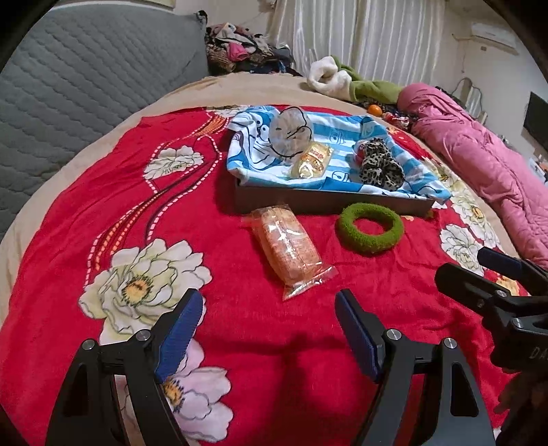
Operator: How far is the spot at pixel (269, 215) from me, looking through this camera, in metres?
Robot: 0.204 metres or so.
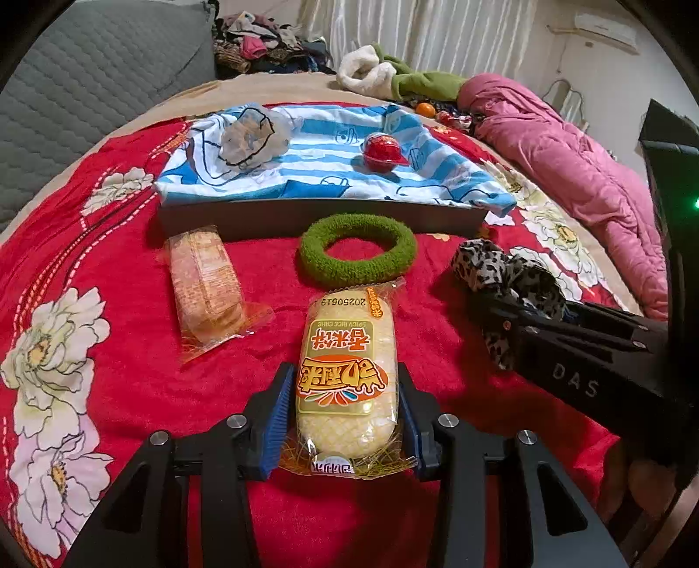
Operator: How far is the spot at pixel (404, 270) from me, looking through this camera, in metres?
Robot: 0.180 metres or so.
